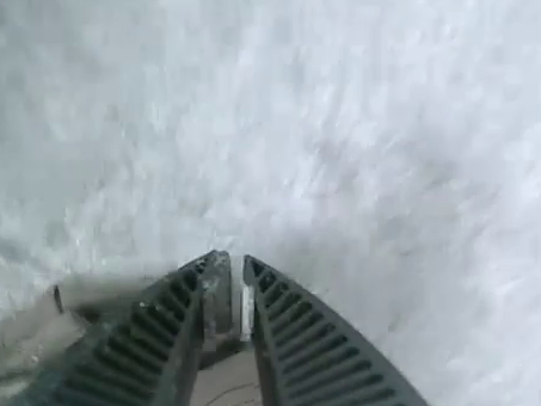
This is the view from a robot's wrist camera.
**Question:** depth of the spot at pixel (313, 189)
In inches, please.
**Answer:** 7.3 inches

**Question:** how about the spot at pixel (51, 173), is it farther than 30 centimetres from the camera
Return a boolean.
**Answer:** False

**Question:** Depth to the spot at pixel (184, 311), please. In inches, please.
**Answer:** 4.4 inches

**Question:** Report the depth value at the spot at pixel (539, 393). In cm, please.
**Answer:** 23.2 centimetres

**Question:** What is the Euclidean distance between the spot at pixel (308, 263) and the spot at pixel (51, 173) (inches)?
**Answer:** 3.5 inches

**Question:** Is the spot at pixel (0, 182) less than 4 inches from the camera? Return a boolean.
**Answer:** False

